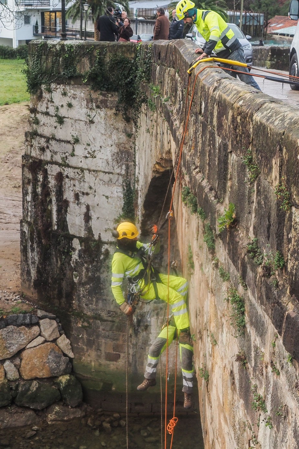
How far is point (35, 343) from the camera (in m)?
11.734
